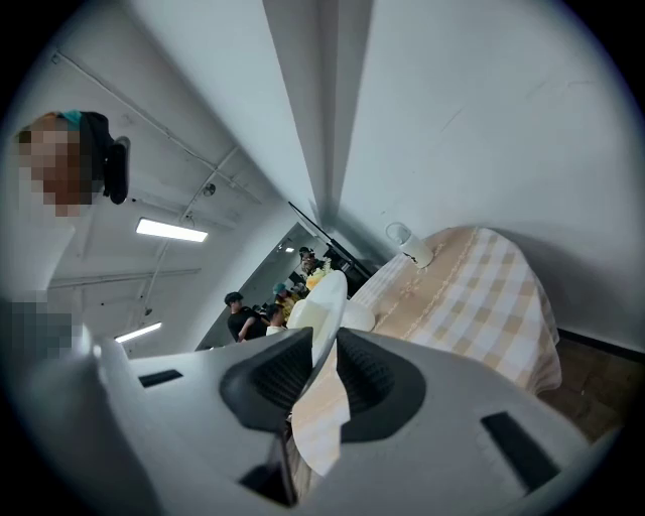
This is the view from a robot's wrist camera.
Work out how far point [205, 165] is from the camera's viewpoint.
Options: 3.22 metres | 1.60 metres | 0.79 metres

1.60 metres

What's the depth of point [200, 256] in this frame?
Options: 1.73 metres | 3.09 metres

3.09 metres

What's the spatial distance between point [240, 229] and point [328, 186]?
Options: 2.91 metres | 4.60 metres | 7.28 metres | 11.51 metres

2.91 metres

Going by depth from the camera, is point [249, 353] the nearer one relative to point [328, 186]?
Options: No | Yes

Yes

